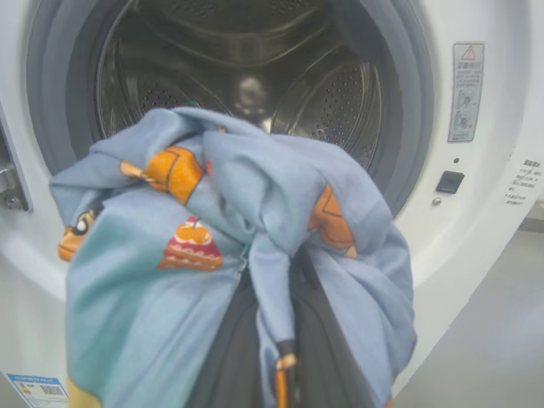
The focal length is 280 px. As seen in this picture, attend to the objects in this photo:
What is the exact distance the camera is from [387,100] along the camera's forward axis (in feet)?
0.760

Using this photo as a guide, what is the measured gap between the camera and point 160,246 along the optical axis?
0.072m

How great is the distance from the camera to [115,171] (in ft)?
0.272

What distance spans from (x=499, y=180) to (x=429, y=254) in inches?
4.03

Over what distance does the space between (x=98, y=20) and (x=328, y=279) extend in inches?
9.02

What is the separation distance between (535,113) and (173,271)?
11.51 inches

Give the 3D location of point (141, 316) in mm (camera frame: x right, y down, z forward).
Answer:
(-34, 29, 74)

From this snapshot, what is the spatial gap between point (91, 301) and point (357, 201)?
0.075 m

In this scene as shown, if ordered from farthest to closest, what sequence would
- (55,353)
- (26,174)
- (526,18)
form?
(55,353) > (26,174) > (526,18)

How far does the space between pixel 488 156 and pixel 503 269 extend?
3.021 feet

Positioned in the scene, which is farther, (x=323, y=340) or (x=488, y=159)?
(x=488, y=159)

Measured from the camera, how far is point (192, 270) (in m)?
0.076

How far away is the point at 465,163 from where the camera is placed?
0.250 m

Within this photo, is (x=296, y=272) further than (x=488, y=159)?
No

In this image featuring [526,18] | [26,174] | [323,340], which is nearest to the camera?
[323,340]

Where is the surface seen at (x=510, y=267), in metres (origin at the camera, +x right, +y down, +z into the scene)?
(0.826, 0.223, 0.906)

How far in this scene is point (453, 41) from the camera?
196 millimetres

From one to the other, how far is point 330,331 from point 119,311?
0.053m

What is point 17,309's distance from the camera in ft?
0.941

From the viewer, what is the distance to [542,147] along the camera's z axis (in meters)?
0.225

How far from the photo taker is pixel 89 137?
0.254 m

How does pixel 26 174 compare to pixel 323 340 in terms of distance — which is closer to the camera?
pixel 323 340

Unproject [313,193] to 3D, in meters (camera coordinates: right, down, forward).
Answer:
(0.011, -0.003, 0.072)
